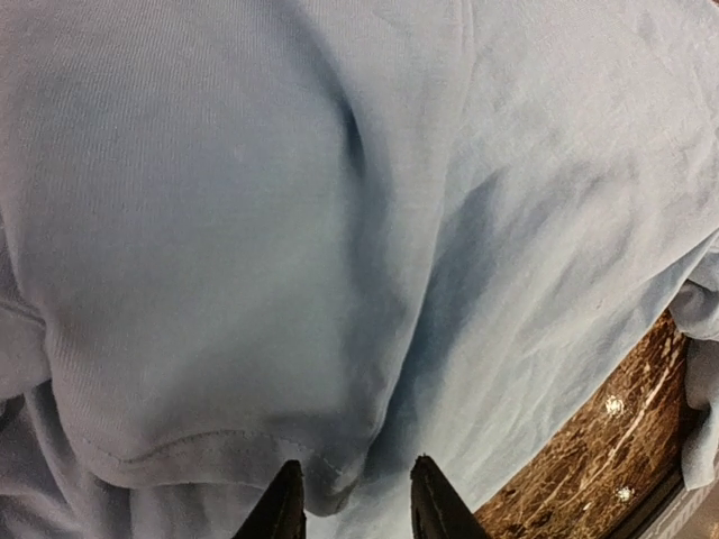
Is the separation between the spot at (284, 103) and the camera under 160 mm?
yes
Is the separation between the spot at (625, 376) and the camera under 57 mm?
no
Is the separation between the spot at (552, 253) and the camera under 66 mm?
no
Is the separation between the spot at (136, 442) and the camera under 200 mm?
yes
